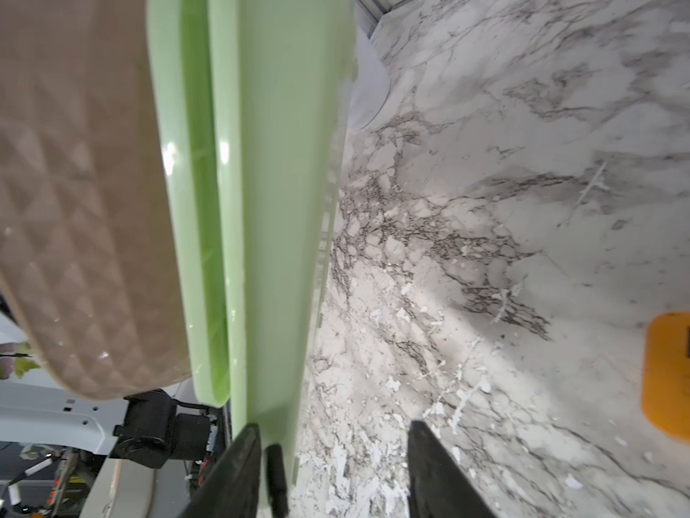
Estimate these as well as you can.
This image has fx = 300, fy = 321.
How far must the arm move sideways so the gripper is aligned with the black plug @ [276, 474]? Give it in centimetres. Just the number. Count left as positive.
1.6
